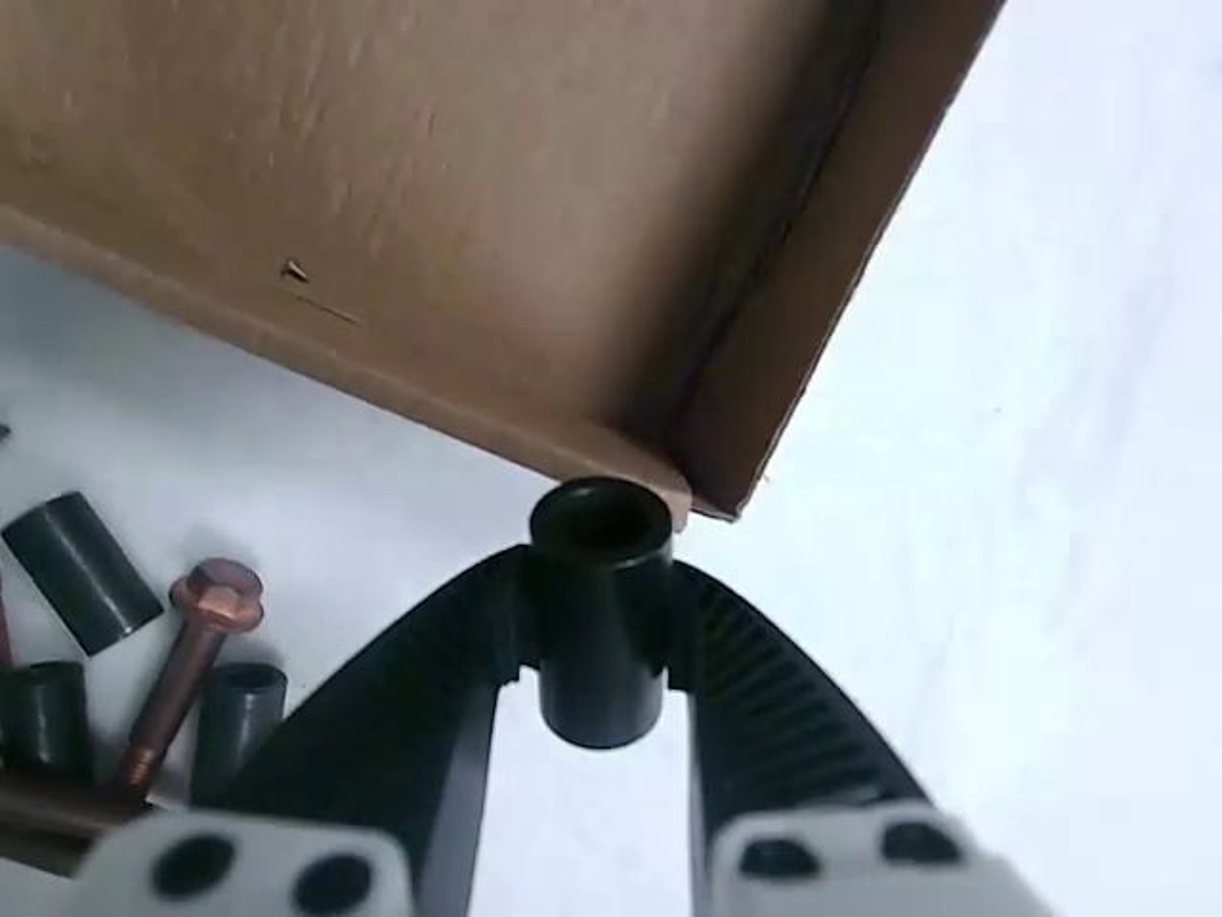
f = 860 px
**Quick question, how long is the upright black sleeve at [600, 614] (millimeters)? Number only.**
42

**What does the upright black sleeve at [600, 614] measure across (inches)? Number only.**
0.8

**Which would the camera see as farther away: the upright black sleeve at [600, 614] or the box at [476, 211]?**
box

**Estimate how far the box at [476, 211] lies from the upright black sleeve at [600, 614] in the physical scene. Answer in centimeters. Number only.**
10.5

